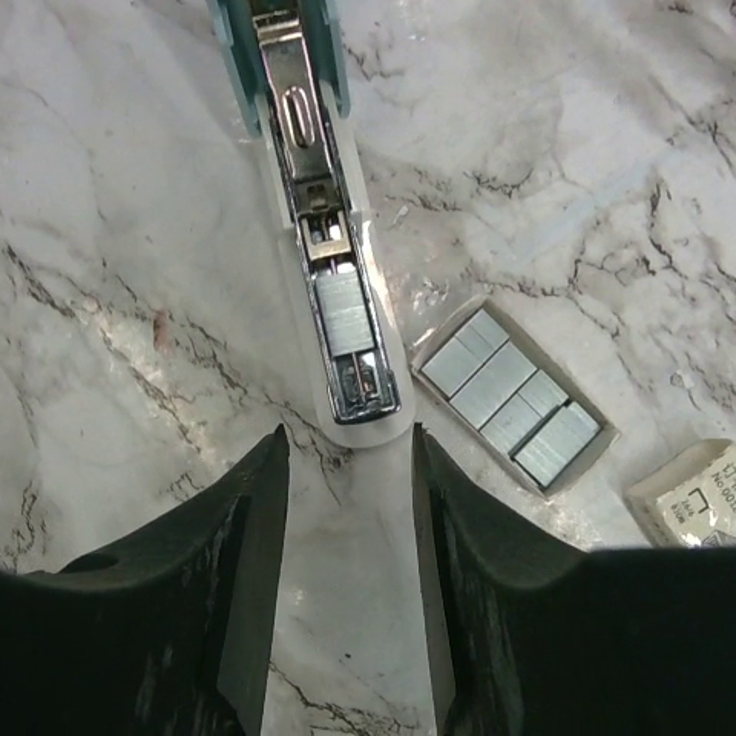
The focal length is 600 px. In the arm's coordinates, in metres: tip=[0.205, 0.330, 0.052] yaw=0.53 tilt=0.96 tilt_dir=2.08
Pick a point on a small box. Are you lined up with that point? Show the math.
Small box: at (704, 499)
Spot straight below the gripper: (350, 445)
Error right in the picture ≈ 0.100 m
Error up in the picture ≈ -0.016 m
Picture right, in the arm's axes = (cos(yaw), sin(yaw)) = (cos(0.53), sin(0.53)) = (0.863, 0.506)
Picture up, in the arm's axes = (-sin(yaw), cos(yaw)) = (-0.506, 0.863)
Move = error right * picture right + error up * picture up = 0.100 * (0.863, 0.506) + (-0.016) * (-0.506, 0.863) = (0.094, 0.037) m
New position = tip + move = (0.205, 0.330) + (0.094, 0.037) = (0.299, 0.367) m
Distance to move = sqrt(0.094^2 + 0.037^2) = 0.101 m
Lined up (within 0.02 m)? 0.101 >= 0.02, so no
